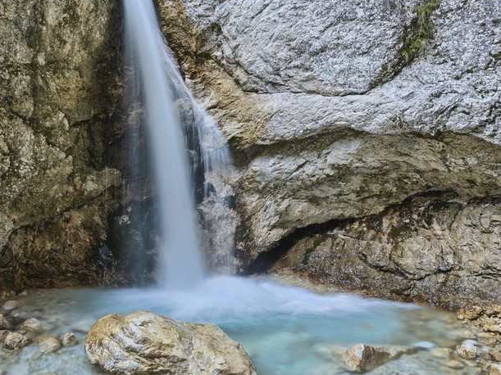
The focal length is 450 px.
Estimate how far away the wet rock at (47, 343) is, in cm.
423.0
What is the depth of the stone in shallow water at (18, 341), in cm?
419.5
